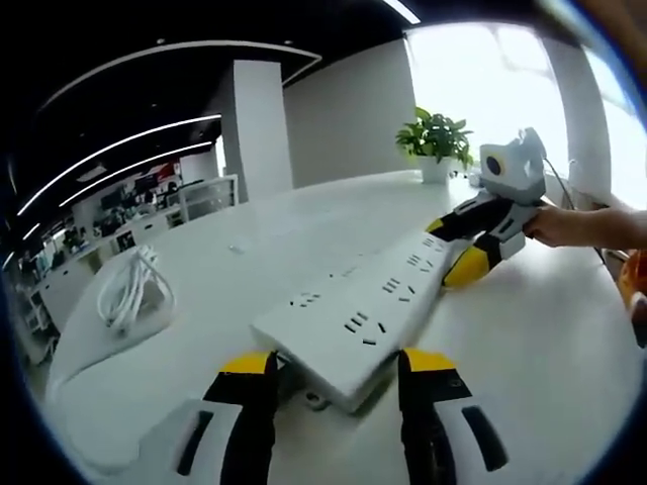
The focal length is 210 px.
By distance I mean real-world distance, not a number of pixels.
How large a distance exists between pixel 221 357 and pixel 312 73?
350.5cm

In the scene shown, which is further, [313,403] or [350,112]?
[350,112]

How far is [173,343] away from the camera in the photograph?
14.0cm

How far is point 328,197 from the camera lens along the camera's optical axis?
650 mm

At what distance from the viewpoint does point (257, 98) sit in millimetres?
2054

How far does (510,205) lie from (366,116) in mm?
2579

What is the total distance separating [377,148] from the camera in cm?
228.6

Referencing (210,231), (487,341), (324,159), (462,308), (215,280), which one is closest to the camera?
(487,341)

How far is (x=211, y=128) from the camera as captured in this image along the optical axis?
155.82 inches

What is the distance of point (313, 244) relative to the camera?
31.1cm

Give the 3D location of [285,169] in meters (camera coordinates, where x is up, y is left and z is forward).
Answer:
(1.168, 0.644, 2.700)

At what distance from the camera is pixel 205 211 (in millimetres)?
1290

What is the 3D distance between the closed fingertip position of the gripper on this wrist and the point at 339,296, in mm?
26

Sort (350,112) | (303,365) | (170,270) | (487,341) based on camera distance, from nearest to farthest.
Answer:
1. (303,365)
2. (487,341)
3. (170,270)
4. (350,112)

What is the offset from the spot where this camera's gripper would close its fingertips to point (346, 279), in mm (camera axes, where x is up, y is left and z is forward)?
(34, -12, 21)

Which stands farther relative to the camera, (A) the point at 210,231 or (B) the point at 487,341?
(A) the point at 210,231

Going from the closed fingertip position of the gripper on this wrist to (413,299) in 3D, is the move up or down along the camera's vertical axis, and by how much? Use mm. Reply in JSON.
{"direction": "up", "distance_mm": 22}

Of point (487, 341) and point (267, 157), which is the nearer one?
point (487, 341)

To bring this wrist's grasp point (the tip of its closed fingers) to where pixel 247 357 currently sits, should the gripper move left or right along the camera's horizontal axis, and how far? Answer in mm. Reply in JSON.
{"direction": "left", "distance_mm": 39}

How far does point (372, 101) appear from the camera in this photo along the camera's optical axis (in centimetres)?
203.3

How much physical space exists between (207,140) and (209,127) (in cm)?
50.2

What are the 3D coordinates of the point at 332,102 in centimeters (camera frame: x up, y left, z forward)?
(206.8, 1.2, 236.7)

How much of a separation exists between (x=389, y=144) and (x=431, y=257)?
242.8 centimetres

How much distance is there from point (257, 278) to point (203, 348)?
0.11 m

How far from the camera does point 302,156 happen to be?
3125 mm

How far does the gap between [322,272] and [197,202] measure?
1386mm

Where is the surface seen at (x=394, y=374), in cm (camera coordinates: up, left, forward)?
(-7.0, -3.6, 10.9)
